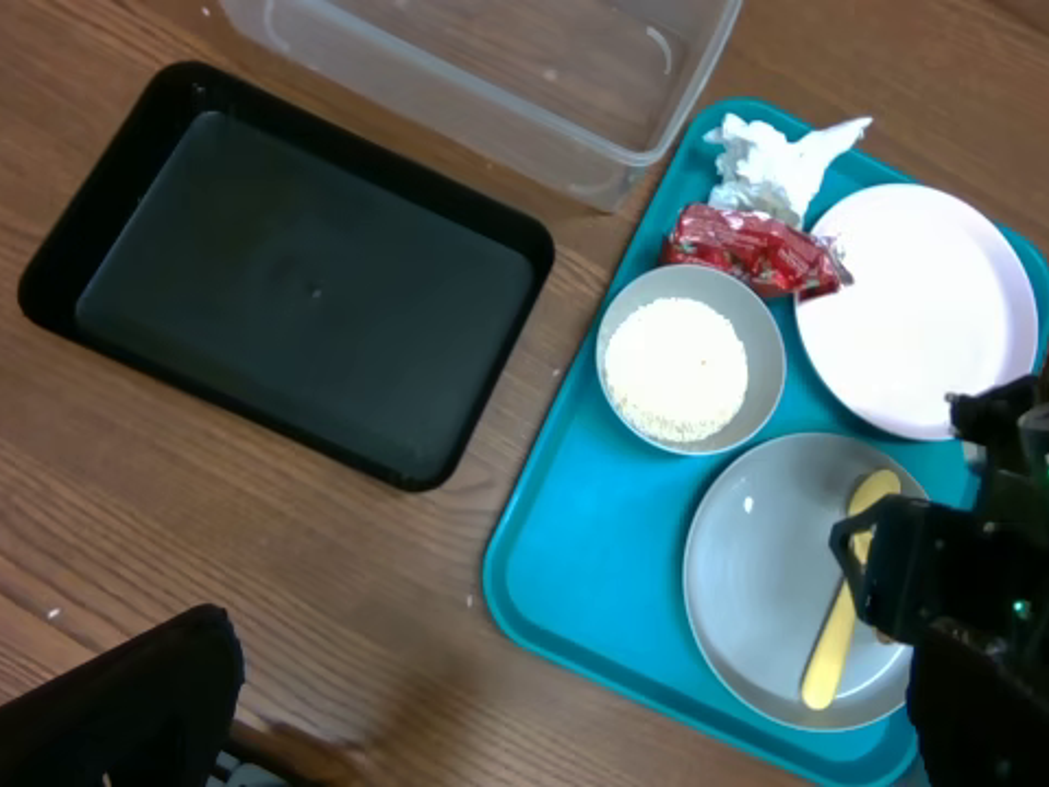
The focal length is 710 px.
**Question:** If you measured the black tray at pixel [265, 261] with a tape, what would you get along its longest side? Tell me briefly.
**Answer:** Maybe 27 centimetres.

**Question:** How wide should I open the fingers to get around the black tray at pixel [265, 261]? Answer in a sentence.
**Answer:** I'd put it at 19 centimetres.

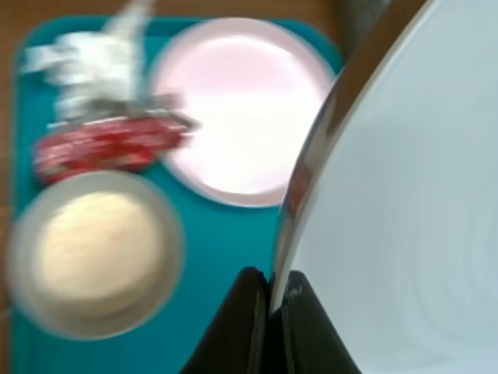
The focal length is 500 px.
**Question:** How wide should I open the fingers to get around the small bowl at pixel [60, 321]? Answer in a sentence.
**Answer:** I'd put it at 12 centimetres.

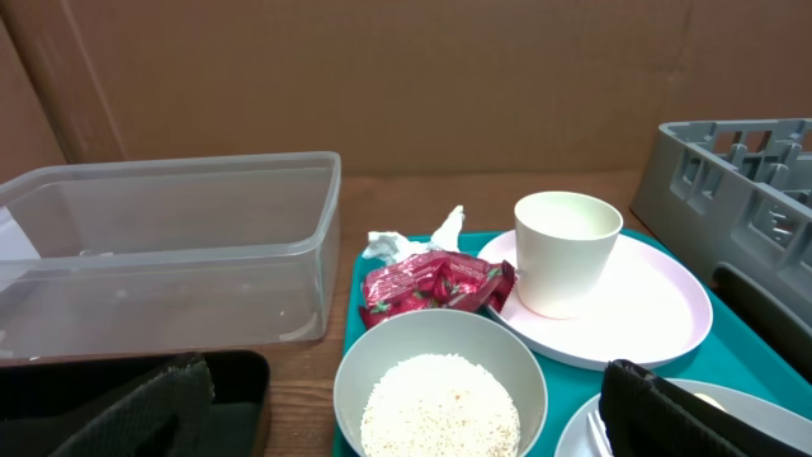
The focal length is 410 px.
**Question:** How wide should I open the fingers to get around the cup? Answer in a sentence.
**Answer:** I'd put it at 6 centimetres.

